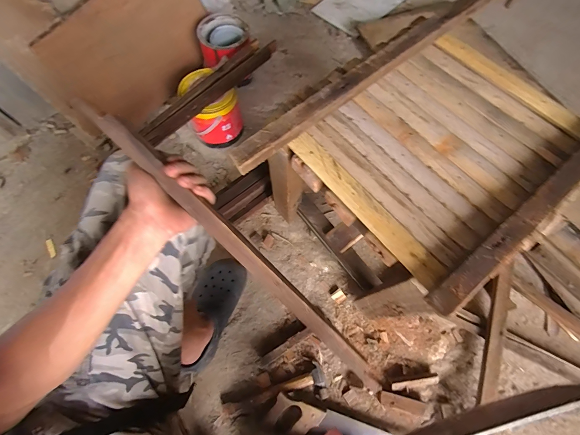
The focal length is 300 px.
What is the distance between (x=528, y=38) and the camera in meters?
1.103

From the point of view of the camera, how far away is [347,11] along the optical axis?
1123 millimetres

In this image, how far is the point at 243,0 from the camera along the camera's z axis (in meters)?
1.159

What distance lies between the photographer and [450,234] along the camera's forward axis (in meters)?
0.394

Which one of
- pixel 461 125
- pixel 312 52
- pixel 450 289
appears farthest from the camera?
pixel 312 52

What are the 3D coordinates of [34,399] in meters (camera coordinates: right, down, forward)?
(-0.276, 0.197, 0.320)

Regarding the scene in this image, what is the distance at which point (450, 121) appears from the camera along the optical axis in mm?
453

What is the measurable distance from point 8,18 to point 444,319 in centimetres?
121.4

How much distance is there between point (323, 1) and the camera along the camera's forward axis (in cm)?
115.6

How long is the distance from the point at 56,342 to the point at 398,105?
546mm

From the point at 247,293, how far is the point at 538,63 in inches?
51.16

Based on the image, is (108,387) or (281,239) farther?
(281,239)

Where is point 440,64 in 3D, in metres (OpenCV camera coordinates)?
(0.253, -0.257, 0.496)

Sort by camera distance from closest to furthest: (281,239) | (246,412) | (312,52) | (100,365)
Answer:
(100,365)
(246,412)
(281,239)
(312,52)

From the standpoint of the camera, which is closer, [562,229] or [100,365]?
[100,365]

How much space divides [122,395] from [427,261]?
1.444 feet

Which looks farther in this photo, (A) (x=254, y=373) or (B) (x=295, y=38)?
(B) (x=295, y=38)

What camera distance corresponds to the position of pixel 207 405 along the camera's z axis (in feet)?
2.267

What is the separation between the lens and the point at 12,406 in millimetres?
305

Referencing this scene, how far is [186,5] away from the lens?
0.903 metres

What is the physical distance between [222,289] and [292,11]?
1.063m

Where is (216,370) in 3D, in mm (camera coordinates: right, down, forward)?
(-178, 375, 722)

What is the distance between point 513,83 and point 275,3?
0.960 m
